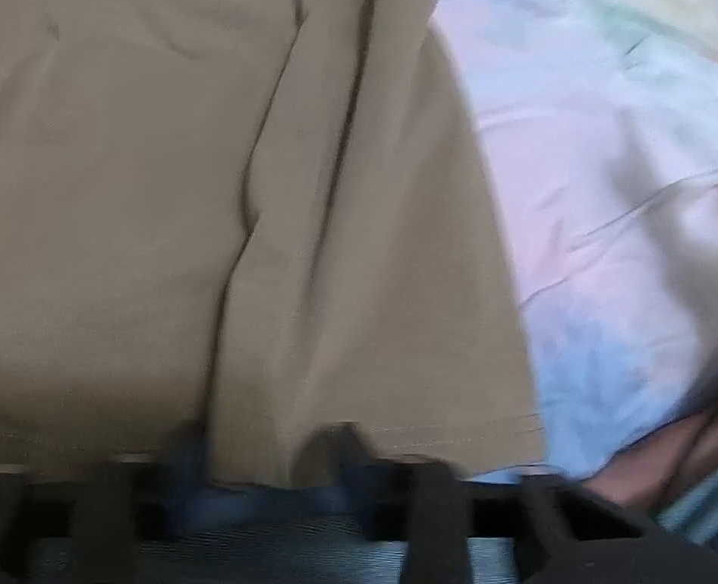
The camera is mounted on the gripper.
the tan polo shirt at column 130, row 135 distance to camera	18.1 centimetres
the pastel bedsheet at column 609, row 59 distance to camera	35.3 centimetres
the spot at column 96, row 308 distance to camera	15.8 centimetres
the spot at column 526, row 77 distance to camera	29.7 centimetres
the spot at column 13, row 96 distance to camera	16.6 centimetres
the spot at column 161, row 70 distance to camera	19.5 centimetres
